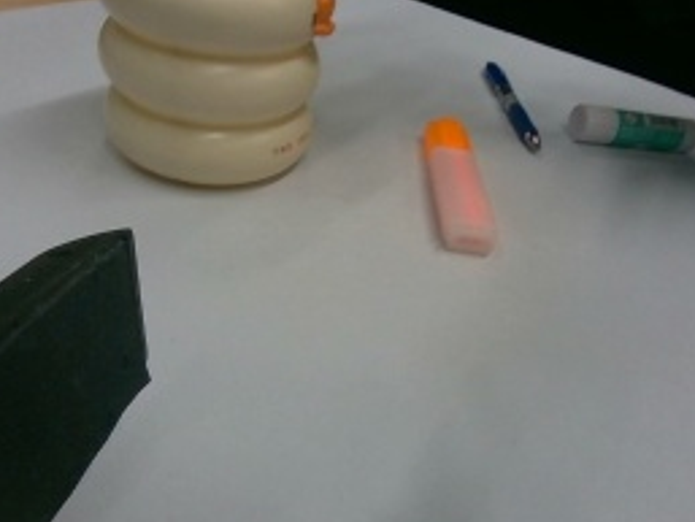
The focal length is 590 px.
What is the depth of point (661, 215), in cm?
35.5
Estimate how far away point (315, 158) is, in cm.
32.9
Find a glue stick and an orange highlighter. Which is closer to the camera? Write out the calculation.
Glue stick: at (601, 125), depth ≈ 40.8 cm
Orange highlighter: at (466, 220), depth ≈ 28.2 cm
Compare the depths: 28.2 < 40.8
Answer: orange highlighter
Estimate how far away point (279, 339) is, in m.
0.22
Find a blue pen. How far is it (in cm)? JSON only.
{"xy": [493, 74], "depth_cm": 47.9}
